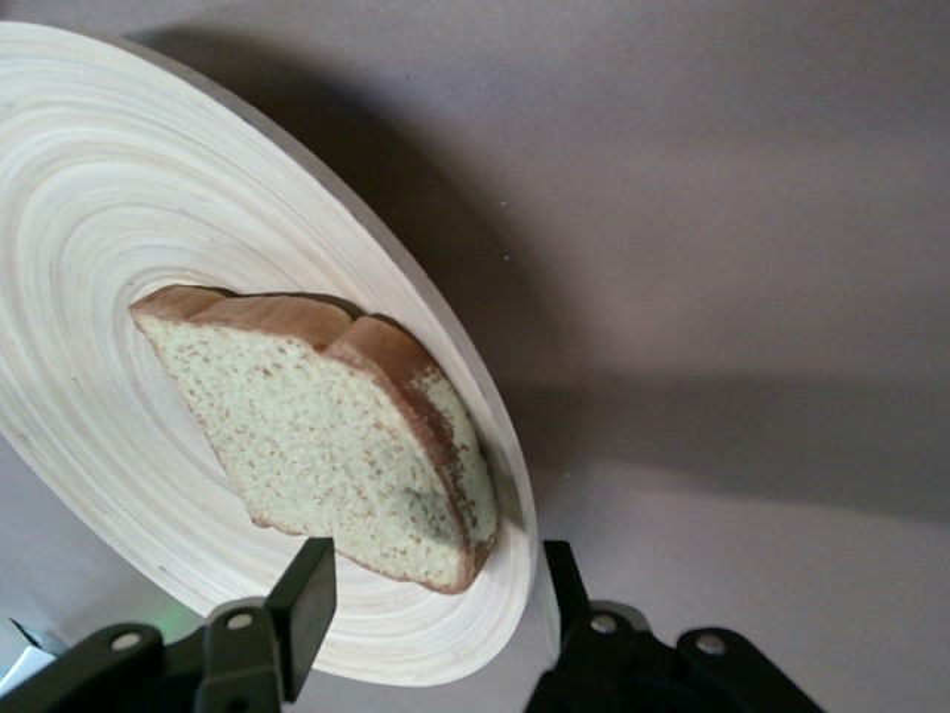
In image terms, is the bread left of the end effector? Return a boolean.
true
sideways + vertical offset from gripper axis to the plate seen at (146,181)
Answer in a sentence.
The in-plane displacement between the gripper axis and the plate amounts to 9.7 cm left and 11.4 cm up.
how much further does the gripper need to advance to be level with the plate
Answer in a sentence.
In the gripper's forward direction, the gap from the tips to the plate measures 3.6 cm.
distance from camera to the bread? Answer in a sentence.
In camera coordinates, the bread has a depth of 17.1 cm.
In the image seen by the wrist camera, must the arm shift upward or downward to aim at the bread? Answer in a sentence.
To be aimed dead at the bread, I should move in my camera view up.
